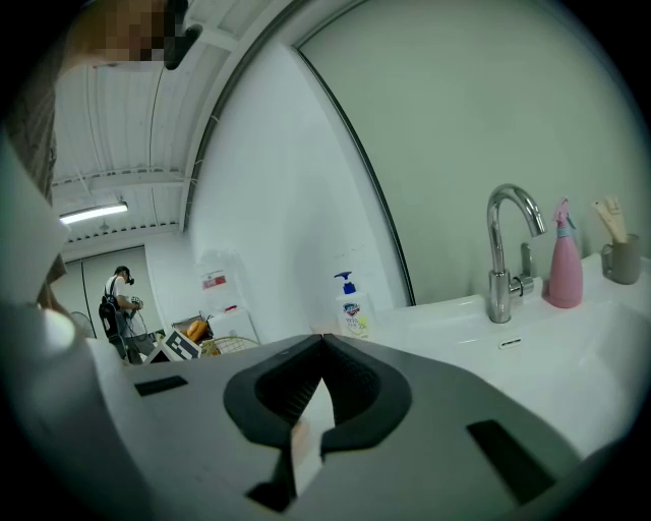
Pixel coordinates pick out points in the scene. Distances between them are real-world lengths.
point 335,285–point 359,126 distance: 25.4 inches
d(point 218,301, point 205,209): 48.0 inches
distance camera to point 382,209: 21.0 inches
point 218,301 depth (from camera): 40.9 inches
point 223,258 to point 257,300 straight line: 19.8 inches
